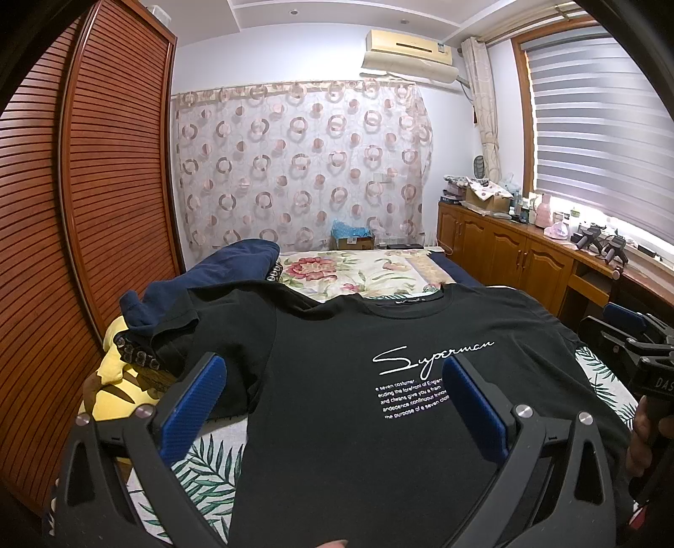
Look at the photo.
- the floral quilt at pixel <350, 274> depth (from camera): 1272 mm
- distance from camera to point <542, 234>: 1135 mm
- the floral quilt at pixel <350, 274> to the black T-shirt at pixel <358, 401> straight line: 1027 mm
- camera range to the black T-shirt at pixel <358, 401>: 258 mm
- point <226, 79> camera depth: 1516 mm
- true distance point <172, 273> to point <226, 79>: 1665 mm
